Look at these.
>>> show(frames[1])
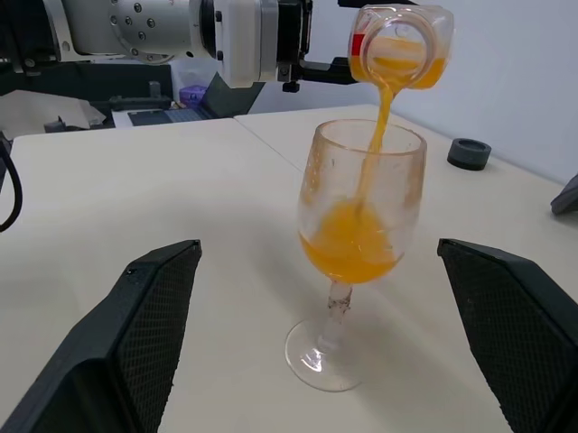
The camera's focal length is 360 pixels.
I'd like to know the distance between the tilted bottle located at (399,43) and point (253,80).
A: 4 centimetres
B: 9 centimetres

B

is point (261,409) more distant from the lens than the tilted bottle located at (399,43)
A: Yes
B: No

A

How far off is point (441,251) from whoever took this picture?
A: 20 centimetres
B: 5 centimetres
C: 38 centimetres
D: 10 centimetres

D

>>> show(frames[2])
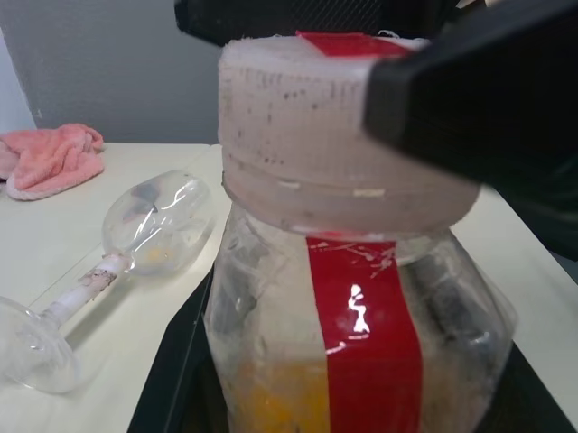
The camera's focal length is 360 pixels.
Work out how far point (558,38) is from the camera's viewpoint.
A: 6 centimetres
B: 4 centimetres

B

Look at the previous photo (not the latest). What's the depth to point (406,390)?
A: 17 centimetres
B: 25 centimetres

B

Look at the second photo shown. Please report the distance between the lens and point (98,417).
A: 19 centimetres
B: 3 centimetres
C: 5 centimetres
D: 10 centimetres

A

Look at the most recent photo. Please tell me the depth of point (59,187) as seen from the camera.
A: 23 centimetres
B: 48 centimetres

B

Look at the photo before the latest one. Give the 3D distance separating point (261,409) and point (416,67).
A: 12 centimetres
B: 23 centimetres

B

